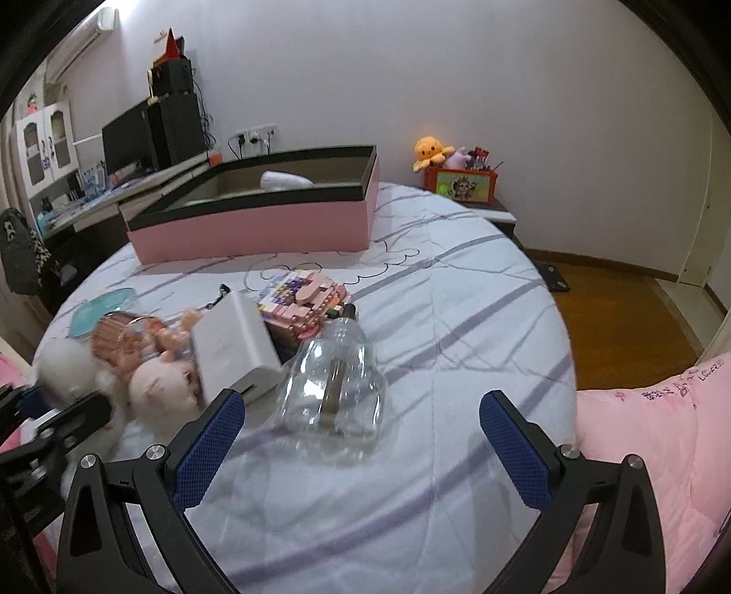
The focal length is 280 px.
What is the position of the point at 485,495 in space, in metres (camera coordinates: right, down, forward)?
(0.050, 0.072, 0.086)

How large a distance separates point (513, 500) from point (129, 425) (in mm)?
196

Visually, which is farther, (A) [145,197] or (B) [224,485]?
(A) [145,197]

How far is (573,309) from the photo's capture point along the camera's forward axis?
1149mm

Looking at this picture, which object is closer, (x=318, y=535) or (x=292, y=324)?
(x=318, y=535)

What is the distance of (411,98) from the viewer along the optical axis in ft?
3.31

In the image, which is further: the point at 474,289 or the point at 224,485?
the point at 474,289

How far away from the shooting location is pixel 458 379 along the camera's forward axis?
13.1cm

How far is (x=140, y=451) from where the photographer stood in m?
0.10

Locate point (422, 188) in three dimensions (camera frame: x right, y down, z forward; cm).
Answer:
(31.6, -63.7, 130.8)

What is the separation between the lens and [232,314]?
0.13 metres

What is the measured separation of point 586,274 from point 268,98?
210.8 centimetres

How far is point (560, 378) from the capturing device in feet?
0.41

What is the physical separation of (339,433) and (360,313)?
0.257ft

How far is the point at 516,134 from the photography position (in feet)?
3.42

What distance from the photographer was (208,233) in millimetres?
230

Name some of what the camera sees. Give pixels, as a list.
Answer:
- clear bottle [331, 384]

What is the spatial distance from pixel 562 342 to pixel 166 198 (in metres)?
0.45
